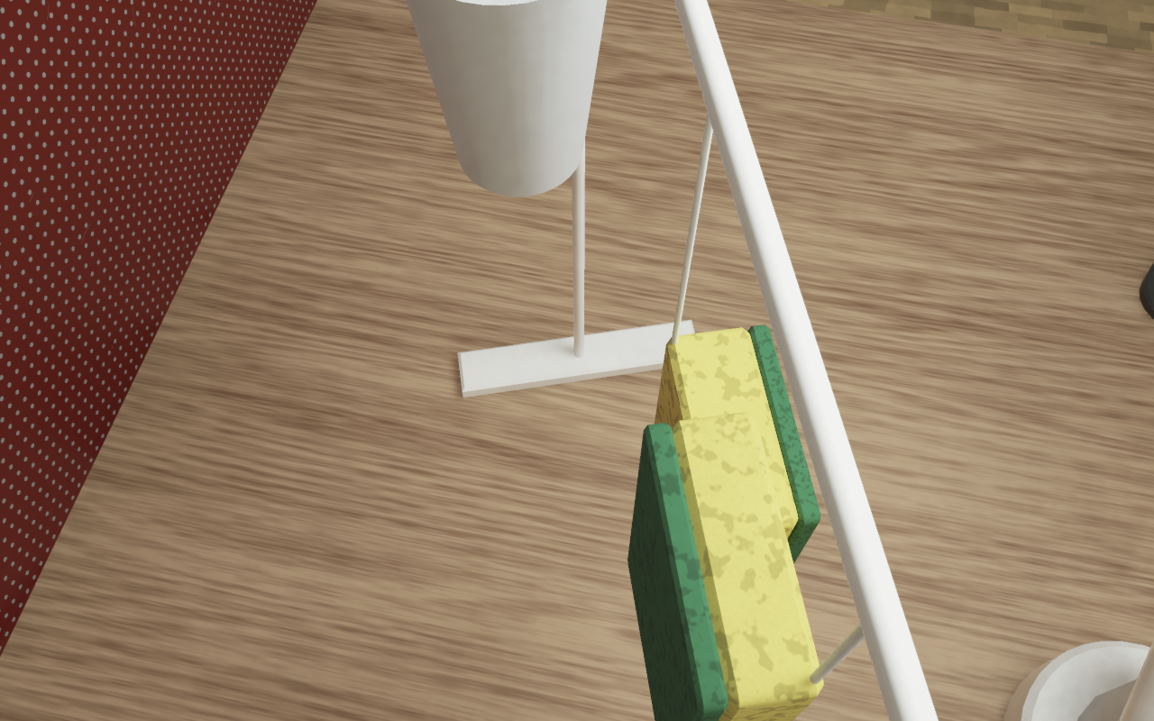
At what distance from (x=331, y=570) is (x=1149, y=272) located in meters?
0.589

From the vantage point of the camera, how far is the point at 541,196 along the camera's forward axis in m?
0.744

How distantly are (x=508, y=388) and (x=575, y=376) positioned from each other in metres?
0.045

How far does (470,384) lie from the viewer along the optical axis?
654 mm

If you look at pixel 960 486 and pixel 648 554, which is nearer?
pixel 648 554

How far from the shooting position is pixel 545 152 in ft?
1.112

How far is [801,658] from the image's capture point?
0.642 ft

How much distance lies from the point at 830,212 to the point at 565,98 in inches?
18.11

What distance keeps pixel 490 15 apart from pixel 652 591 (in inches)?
6.32

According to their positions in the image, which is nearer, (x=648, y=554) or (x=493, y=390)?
(x=648, y=554)

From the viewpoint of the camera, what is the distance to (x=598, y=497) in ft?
2.063

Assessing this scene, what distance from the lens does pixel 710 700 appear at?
0.630 ft

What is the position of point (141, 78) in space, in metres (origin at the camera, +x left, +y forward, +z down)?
(0.269, 0.616, -0.174)

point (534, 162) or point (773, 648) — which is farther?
point (534, 162)

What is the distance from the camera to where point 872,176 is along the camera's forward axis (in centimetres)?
75.2

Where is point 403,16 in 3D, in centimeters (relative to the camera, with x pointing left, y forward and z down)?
(14.5, 83.7, -28.8)

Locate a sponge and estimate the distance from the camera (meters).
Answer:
(717,578), 0.204 meters

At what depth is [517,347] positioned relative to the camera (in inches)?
26.29
